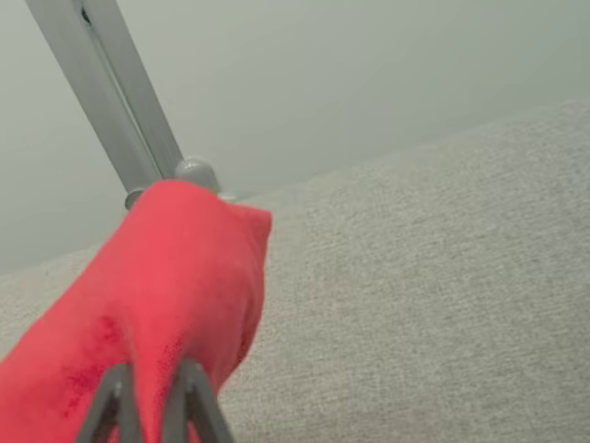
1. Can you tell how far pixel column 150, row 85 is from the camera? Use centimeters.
68 cm.
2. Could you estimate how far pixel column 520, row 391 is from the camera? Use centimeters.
24 cm.
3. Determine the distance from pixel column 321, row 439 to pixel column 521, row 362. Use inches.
3 in.
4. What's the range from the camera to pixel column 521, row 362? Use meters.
0.25 m.
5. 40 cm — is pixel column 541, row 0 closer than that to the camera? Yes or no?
No.
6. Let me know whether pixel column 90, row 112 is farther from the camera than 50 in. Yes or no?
No.
